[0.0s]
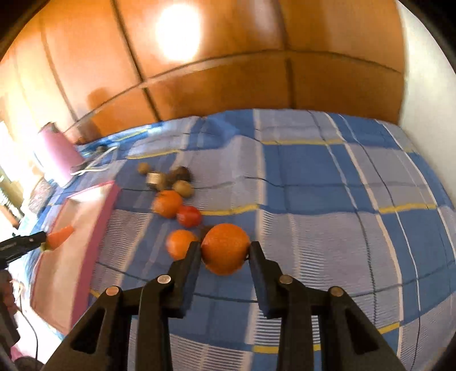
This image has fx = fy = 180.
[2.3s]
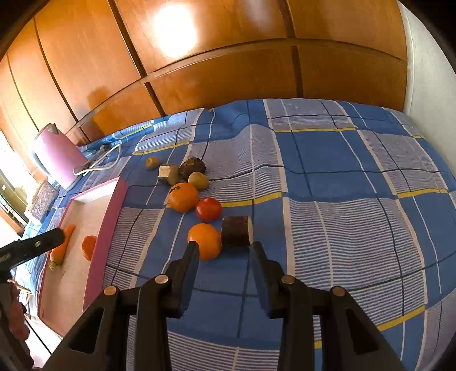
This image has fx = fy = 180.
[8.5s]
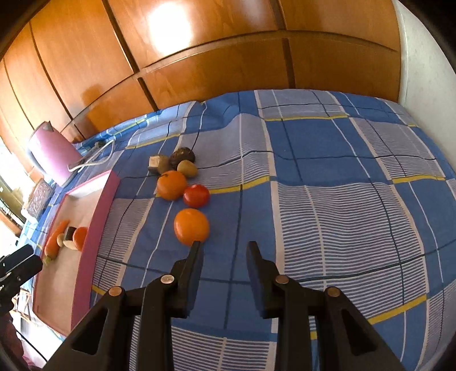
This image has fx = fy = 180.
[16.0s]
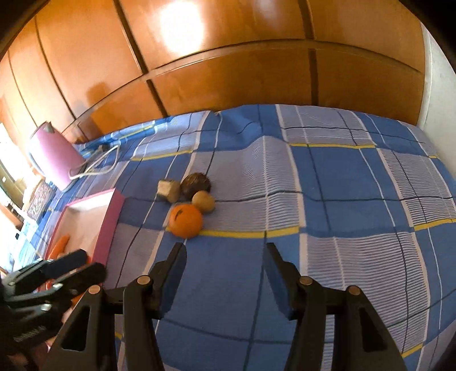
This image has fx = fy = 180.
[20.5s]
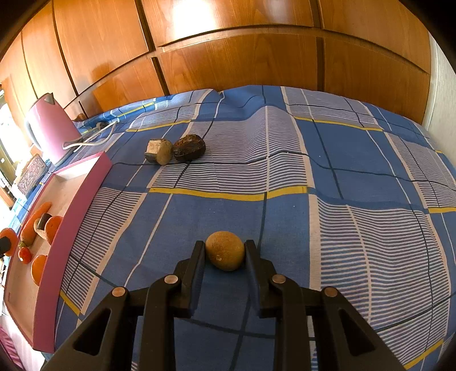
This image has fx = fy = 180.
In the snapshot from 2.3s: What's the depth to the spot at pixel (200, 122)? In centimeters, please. 35.3
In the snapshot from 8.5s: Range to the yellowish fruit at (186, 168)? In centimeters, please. 23.5
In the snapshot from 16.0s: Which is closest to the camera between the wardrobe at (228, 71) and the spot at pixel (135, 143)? wardrobe at (228, 71)
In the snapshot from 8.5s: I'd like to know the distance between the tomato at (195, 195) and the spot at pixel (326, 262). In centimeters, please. 15.2
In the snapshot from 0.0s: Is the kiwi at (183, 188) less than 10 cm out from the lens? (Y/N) N
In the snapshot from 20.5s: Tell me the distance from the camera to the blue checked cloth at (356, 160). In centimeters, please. 15.9
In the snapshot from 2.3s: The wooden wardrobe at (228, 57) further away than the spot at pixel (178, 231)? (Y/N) Y
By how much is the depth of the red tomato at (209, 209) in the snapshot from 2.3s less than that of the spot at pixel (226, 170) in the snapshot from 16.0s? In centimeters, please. 6.0
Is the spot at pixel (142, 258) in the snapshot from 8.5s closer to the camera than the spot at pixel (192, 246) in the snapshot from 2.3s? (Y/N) N
